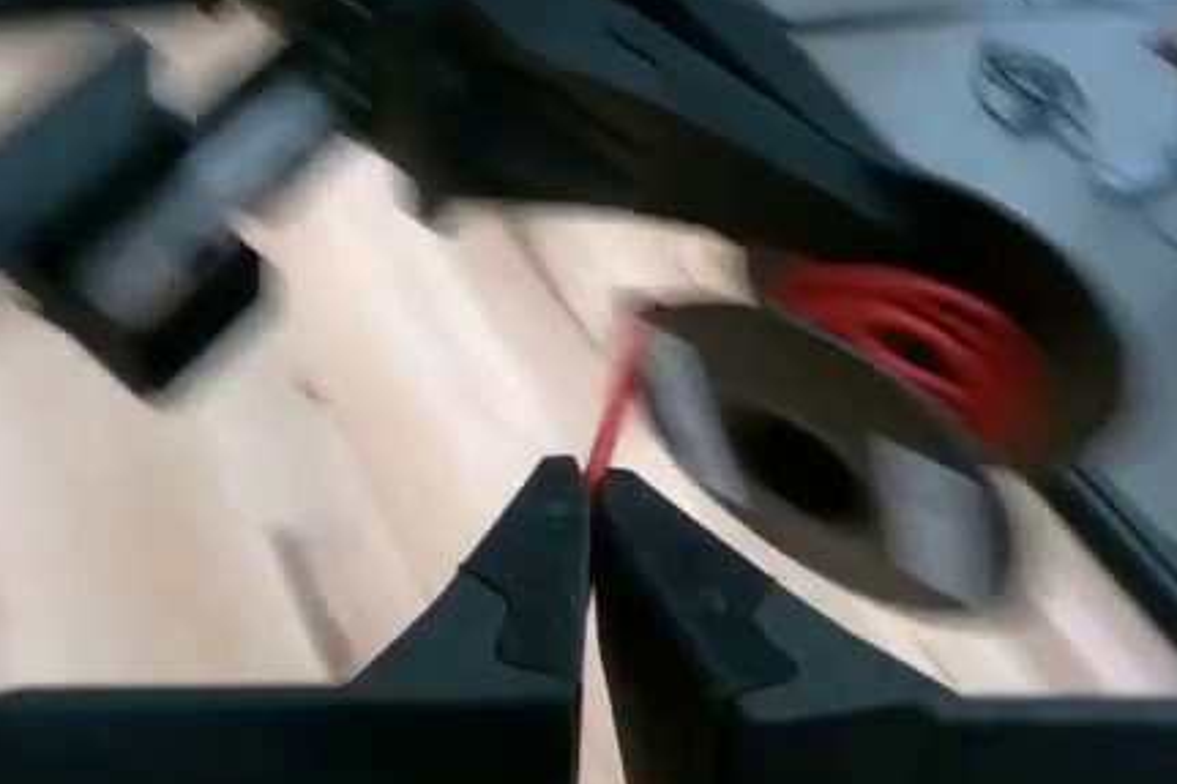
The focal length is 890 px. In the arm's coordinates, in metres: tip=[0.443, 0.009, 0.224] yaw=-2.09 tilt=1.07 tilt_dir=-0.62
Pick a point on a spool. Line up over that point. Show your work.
Spool: at (891, 394)
Going straight down, the gripper lands: below the image
Gap right in the image ≈ 0.042 m
Gap up in the image ≈ 0.016 m
Image right, in the arm's axes = (cos(yaw), sin(yaw)) = (cos(-2.09), sin(-2.09)) = (-0.496, -0.868)
Image up, in the arm's axes = (-sin(yaw), cos(yaw)) = (0.868, -0.496)
Move = gap right · image right + gap up · image up = 0.042 · (-0.496, -0.868) + 0.016 · (0.868, -0.496) = (-0.007, -0.044) m
New position = tip + move = (0.443, 0.009) + (-0.007, -0.044) = (0.436, -0.035) m
Length of the move = √((-0.007)² + (-0.044)²) = 0.045 m
Lined up already (within 0.02 m)? 0.045 ≥ 0.02, so no
